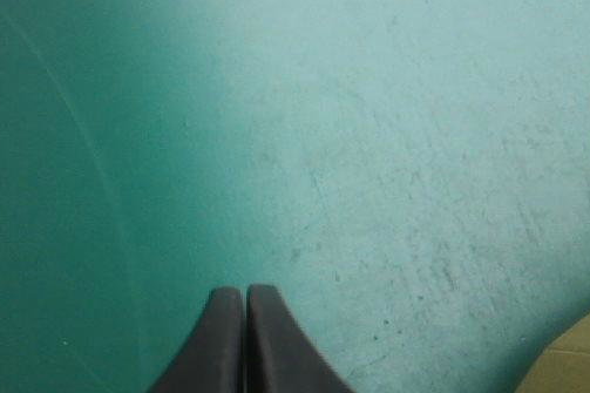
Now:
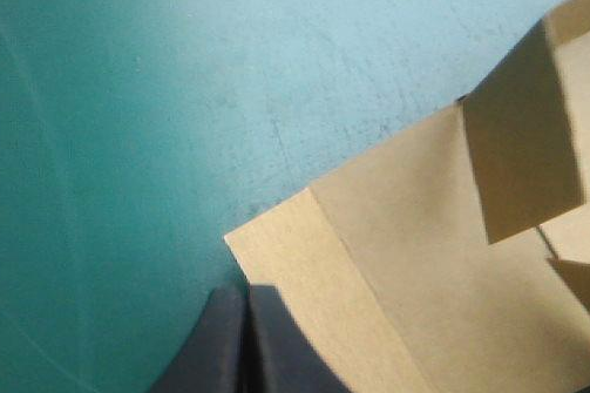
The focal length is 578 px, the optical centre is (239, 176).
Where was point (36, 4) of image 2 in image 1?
[99, 78]
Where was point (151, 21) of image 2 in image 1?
[199, 88]
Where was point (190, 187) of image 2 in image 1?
[236, 234]
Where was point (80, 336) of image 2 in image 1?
[139, 374]
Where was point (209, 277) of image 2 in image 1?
hidden
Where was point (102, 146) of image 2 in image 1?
[157, 199]
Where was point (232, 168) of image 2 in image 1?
[274, 216]
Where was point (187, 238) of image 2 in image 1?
[234, 282]
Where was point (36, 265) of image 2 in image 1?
[100, 309]
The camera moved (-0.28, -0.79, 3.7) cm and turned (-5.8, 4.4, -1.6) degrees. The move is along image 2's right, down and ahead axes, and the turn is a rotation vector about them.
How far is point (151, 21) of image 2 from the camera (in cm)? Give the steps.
Match in image 1: (199, 88)
Lens distortion: small
Corrected for the turn = (199, 88) rotated by (5.8, -4.4, 1.6) degrees = (156, 24)
Parallax in x = 156 - 151 = 5 px, too small to triangulate
Depth by eye ~ 41.8 cm
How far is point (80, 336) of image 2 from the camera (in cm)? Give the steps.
Match in image 1: (139, 374)
Lens distortion: small
Corrected for the turn = (139, 374) rotated by (5.8, -4.4, 1.6) degrees = (91, 310)
Parallax in y = 310 - 336 = -26 px
Pixels from centre = 310 - 176 = 134 px
Depth = (focal length * move down - pixels from centre * move ahead) / parallax = (578 * (-0.79) - 134 * 3.7) / (-26) = (-456.62 - 495.8) / (-26) = -952.42 / (-26) = 36.6 cm
